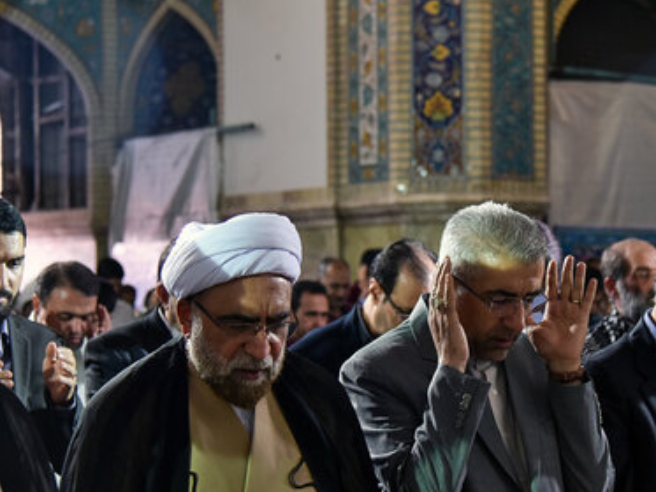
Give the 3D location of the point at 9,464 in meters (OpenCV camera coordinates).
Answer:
(-0.49, 0.34, 2.35)

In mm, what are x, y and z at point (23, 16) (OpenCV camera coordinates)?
(-2845, -2148, 14207)

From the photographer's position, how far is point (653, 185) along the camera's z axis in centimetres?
1163

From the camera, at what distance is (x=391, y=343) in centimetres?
335

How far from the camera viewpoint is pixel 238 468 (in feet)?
9.44

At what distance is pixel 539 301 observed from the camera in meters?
5.75

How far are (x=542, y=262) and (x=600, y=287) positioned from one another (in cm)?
397

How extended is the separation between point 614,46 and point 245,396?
419 inches

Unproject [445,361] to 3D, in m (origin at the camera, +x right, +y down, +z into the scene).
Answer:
(0.25, 0.24, 3.12)

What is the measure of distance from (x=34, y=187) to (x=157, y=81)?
199 centimetres

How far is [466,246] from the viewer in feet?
10.6

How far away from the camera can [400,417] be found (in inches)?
128

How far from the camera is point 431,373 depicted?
3304 mm

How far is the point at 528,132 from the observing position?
11.0 m

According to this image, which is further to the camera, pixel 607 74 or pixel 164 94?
pixel 164 94

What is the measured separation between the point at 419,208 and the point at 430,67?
3.35 feet

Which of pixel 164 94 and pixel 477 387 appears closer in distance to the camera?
pixel 477 387

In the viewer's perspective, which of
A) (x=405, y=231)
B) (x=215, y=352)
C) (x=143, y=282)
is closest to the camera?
(x=215, y=352)

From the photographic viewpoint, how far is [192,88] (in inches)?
549

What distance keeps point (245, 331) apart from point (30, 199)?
13.0 metres

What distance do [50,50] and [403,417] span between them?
11985mm

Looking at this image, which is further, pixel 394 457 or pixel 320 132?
pixel 320 132

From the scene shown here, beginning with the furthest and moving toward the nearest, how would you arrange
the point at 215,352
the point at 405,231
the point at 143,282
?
the point at 143,282 → the point at 405,231 → the point at 215,352
